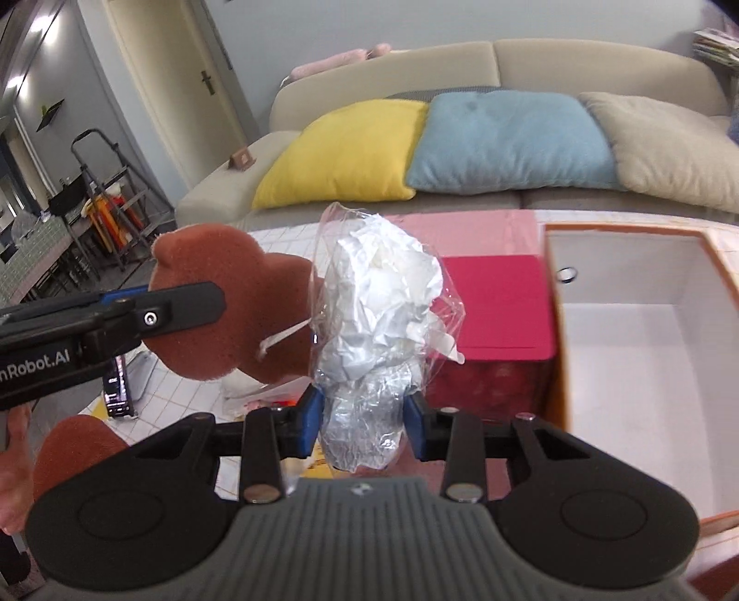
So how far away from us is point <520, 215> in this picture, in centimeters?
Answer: It's roughly 51.7 cm from the lens.
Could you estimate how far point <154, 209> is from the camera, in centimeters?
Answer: About 217.2 cm from the camera.
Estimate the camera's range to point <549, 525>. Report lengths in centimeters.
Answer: It's about 4.3 cm away.
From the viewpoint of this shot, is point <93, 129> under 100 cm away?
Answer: No.
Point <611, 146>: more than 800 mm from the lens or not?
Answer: No.
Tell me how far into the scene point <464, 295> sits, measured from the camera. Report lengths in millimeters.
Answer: 275 mm.
